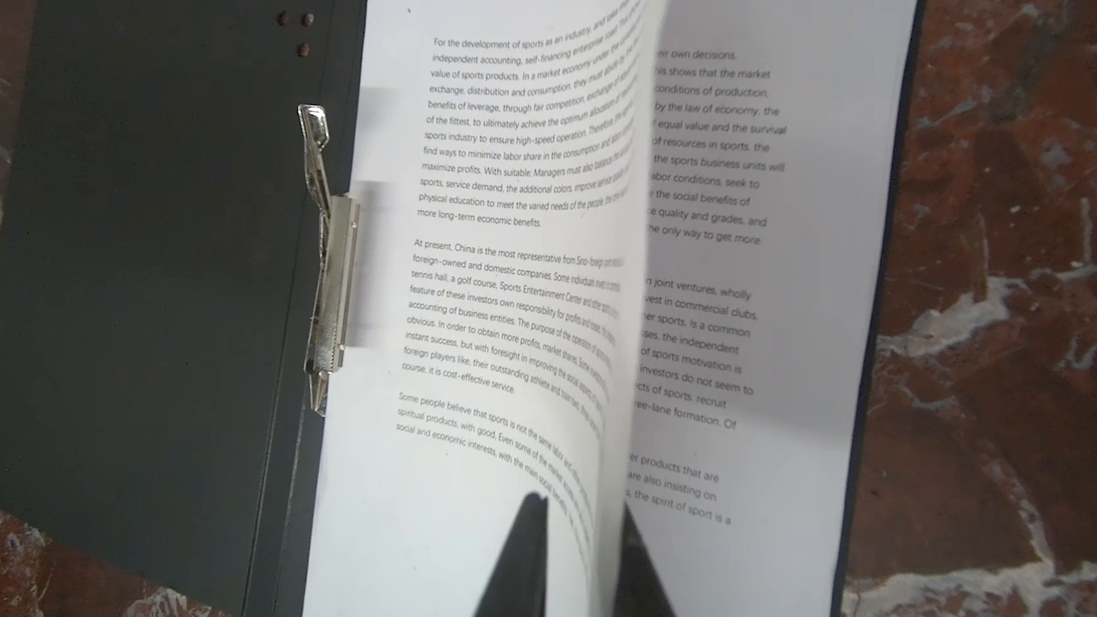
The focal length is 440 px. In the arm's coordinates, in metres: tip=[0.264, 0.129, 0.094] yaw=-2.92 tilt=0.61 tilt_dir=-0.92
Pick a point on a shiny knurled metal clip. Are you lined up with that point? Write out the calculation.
Shiny knurled metal clip: pixel (339, 210)
Where the gripper would land if lowered straight down: (620, 418)
Offset right in the image ≈ -0.112 m
Offset up in the image ≈ 0.079 m
Image right, in the arm's axes = (cos(yaw), sin(yaw)) = (cos(-2.92), sin(-2.92)) = (-0.976, -0.220)
Image up, in the arm's axes = (-sin(yaw), cos(yaw)) = (0.220, -0.976)
Move = offset right × image right + offset up × image up = -0.112 × (-0.976, -0.220) + 0.079 × (0.220, -0.976) = (0.127, -0.052) m
Goal = tip + move = (0.264, 0.129) + (0.127, -0.052) = (0.391, 0.077) m
Distance to move = √(0.127² + (-0.052)²) = 0.137 m
Lined up (within 0.02 m)? 0.137 ≥ 0.02, so no
